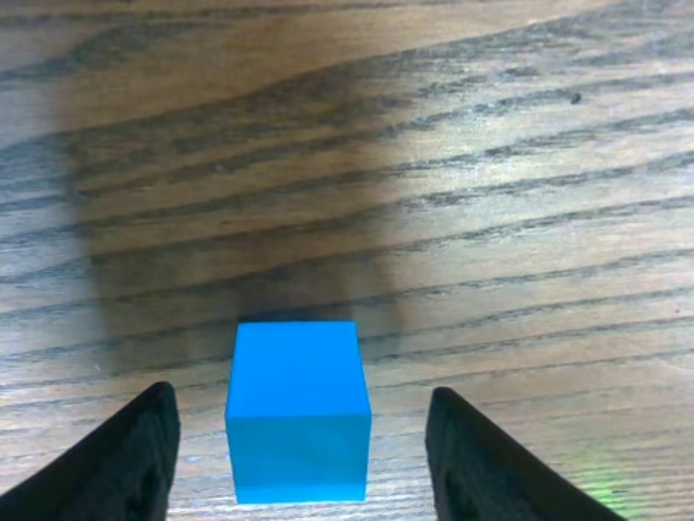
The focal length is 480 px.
Prompt: How far is the blue cube at pixel [298, 394] from me, looking through this camera? Reply in plain English.
Response: Approximately 8.3 cm.

Prompt: Distance between the spot at [684, 261] and the spot at [450, 421] please
Reply in plain English.
Response: Just about 6.2 cm.

Prompt: Compute the norm of the vector from the spot at [114, 484] to the blue cube at pixel [298, 394]. Reply in plain English.
Response: It's about 3.2 cm.

